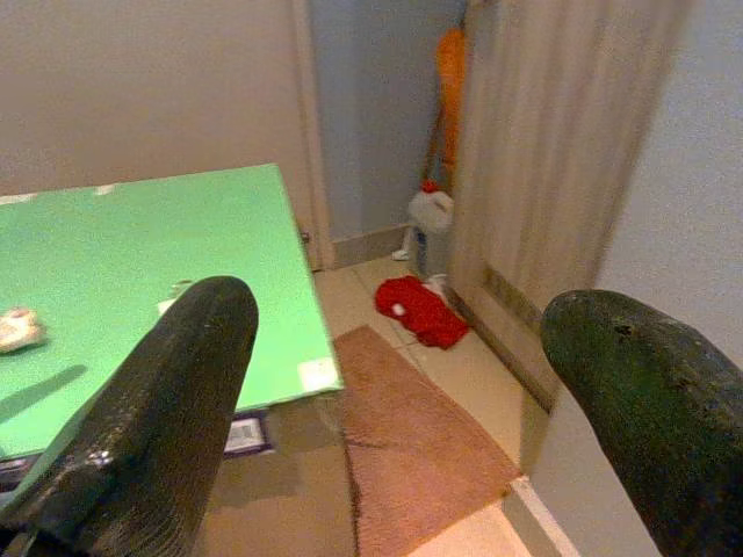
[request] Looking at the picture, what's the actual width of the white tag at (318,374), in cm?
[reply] Close to 2.6 centimeters.
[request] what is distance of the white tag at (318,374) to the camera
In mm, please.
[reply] The camera is 349 millimeters from the white tag at (318,374).
